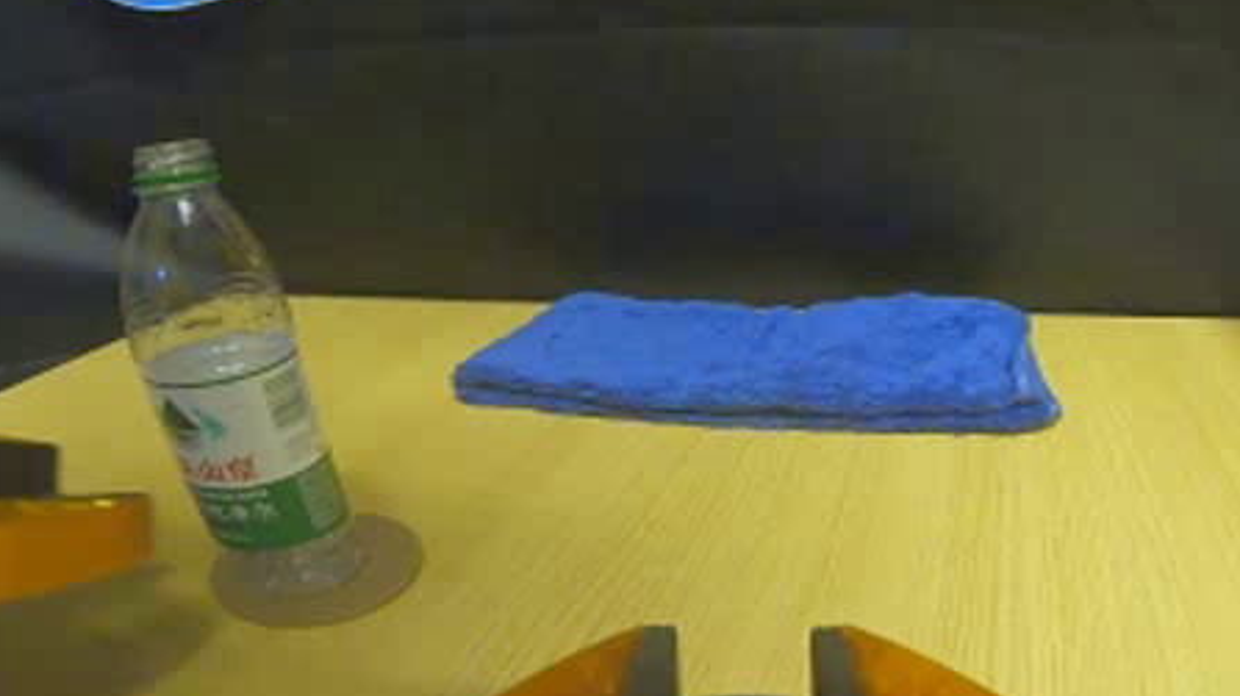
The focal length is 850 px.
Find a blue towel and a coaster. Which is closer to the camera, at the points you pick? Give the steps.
Blue towel: at (911, 359), depth ≈ 48.2 cm
Coaster: at (392, 553), depth ≈ 34.4 cm
Comparison: 34.4 < 48.2
Closer to the camera: coaster
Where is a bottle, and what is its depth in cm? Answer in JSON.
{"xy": [195, 275], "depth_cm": 25.3}
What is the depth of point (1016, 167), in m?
0.505
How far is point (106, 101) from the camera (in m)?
0.555
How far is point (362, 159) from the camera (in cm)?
58.4
